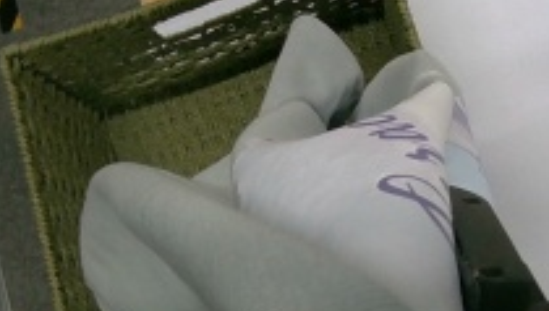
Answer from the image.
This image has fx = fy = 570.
<question>Would you say point (19, 231) or point (181, 244) is farther from the camera? Format: JSON</question>
<answer>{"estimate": "point (19, 231)"}</answer>
<question>Farther one, point (220, 283) or point (377, 35)? Format: JSON</question>
<answer>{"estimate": "point (377, 35)"}</answer>
<question>Given point (69, 108) and point (343, 171), return the one closer to the camera. Format: JSON</question>
<answer>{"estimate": "point (343, 171)"}</answer>
<question>distance from camera to point (369, 139)? (in centimeters) Format: JSON</question>
<answer>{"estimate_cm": 11.2}</answer>
<question>What is the direct line distance between point (377, 35) and point (369, 139)? (in centimeters) Format: JSON</question>
<answer>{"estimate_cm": 36.1}</answer>
